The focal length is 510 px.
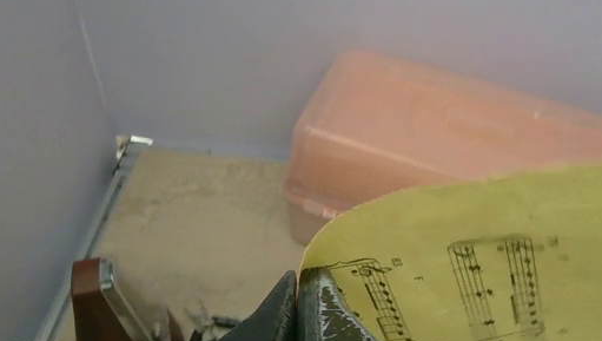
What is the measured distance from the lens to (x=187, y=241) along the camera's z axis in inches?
28.10

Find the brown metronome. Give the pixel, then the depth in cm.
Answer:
[104, 315], 44.8 cm

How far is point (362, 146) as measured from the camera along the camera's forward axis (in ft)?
1.82

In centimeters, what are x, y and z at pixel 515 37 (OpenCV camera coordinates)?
(28.5, -17.7, 66.0)

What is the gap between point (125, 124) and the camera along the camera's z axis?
84.3cm

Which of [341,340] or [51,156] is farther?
[51,156]

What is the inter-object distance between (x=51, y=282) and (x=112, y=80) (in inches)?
11.93

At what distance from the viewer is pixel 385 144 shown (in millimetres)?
554

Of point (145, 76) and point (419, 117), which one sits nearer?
point (419, 117)

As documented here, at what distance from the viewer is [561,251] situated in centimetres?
13.0

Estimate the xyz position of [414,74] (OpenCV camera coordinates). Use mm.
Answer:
(145, -121, 644)

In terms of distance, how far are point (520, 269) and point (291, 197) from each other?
498 mm

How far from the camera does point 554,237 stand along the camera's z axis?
0.13 metres

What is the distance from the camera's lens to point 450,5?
2.100 ft

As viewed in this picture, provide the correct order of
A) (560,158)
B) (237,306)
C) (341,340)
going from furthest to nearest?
1. (237,306)
2. (560,158)
3. (341,340)

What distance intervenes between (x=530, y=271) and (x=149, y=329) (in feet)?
1.50

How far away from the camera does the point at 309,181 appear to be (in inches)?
23.88
